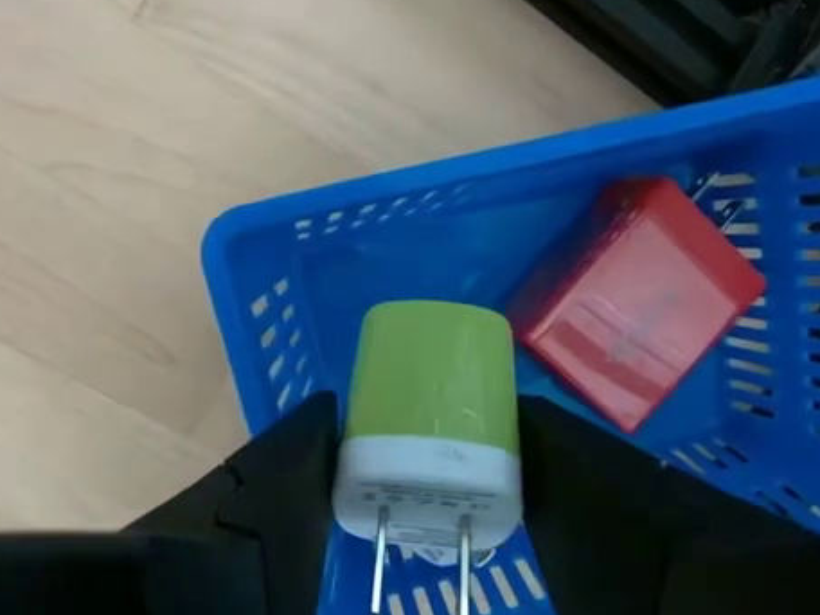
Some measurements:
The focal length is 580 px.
Along the line the hand is pointing, how far ahead of the fingertips does the blue slatted plastic tray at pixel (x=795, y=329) lie?
[a] 4.9 cm [b] 3.4 cm [c] 7.0 cm
a

Say whether the arm needs to shift left or right to align with the blue slatted plastic tray.
[a] right [b] left
a

Tell the distance of the fingers tips to the green-and-white plug-in charger block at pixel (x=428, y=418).
[a] 4.5 cm [b] 2.5 cm
b

